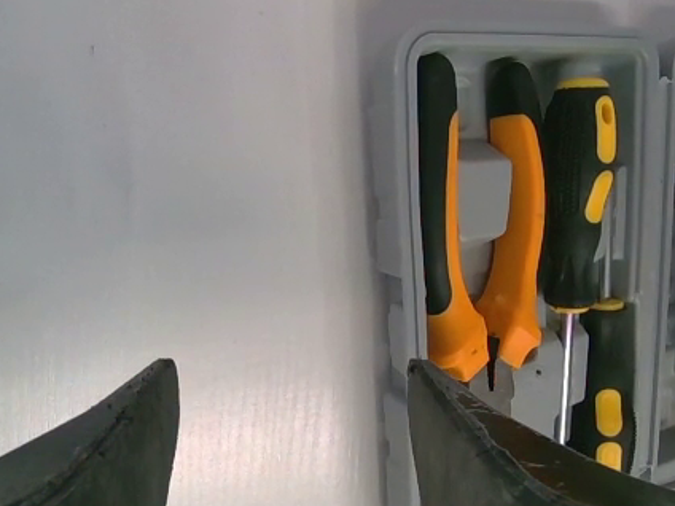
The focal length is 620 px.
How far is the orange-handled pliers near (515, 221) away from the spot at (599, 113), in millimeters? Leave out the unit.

47

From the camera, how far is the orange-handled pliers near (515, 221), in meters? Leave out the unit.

0.233

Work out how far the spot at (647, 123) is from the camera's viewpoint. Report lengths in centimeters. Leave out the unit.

24.9

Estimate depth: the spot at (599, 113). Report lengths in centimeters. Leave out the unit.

22.7

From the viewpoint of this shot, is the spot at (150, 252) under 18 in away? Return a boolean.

true

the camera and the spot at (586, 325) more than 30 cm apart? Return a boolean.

false

